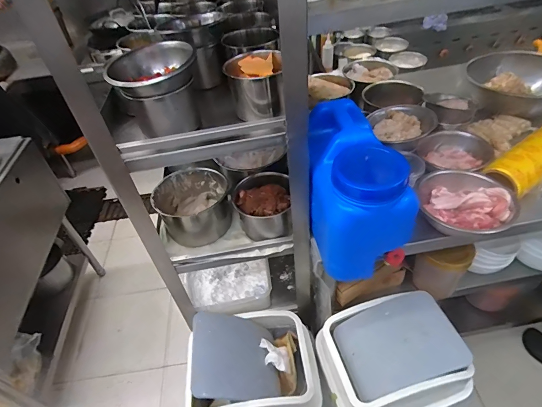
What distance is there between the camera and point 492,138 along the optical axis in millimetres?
937

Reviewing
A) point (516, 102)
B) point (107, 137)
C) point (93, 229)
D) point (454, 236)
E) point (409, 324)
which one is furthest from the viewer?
point (93, 229)

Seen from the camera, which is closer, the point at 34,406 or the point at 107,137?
the point at 107,137

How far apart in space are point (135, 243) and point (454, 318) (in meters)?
1.694

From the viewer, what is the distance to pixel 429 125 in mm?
833

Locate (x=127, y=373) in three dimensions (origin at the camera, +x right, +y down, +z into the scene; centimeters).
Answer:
(-62.3, 73.9, 145.3)

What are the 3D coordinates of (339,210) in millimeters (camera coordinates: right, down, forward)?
(113, 12, 568)

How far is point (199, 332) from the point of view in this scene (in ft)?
2.698

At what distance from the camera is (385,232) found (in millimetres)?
575

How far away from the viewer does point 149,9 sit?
926 mm

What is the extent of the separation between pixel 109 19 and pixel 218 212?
69.33 inches

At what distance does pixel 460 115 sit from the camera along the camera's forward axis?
0.899 metres

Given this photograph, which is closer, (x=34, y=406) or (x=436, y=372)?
(x=436, y=372)

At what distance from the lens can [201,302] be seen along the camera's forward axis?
3.325 ft

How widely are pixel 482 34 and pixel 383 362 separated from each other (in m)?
1.985

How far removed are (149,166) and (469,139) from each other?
0.790 metres

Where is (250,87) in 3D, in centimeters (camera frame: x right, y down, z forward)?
(-3.4, -19.2, 56.4)

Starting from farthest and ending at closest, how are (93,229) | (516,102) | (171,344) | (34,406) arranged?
(93,229) > (171,344) > (34,406) > (516,102)

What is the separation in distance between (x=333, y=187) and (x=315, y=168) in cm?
7.9

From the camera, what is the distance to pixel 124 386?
4.634 ft

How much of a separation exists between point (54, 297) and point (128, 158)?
4.363 ft

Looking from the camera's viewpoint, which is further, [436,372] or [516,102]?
[516,102]

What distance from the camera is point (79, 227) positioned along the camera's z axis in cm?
227.7
